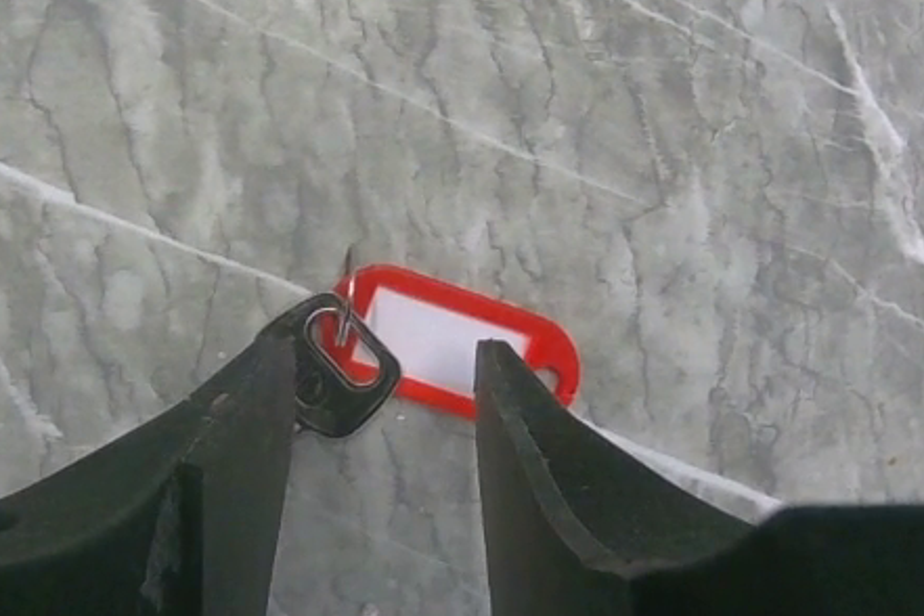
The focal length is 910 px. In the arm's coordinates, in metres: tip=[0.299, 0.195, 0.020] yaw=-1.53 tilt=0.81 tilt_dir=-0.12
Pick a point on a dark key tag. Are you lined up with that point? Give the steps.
Dark key tag: pixel (338, 405)
Going straight down, the gripper lands at: (367, 346)
Gap right in the image ≈ -0.004 m
Gap up in the image ≈ -0.010 m
Image right, in the arm's axes = (cos(yaw), sin(yaw)) = (cos(-1.53), sin(-1.53)) = (0.041, -0.999)
Image up, in the arm's axes = (-sin(yaw), cos(yaw)) = (0.999, 0.041)
Move = gap right × image right + gap up × image up = -0.004 × (0.041, -0.999) + (-0.010) × (0.999, 0.041) = (-0.010, 0.004) m
New position = tip + move = (0.299, 0.195) + (-0.010, 0.004) = (0.289, 0.199) m
Distance to move = √((-0.010)² + 0.004²) = 0.011 m
Lined up (within 0.02 m)? 0.011 < 0.02, so yes
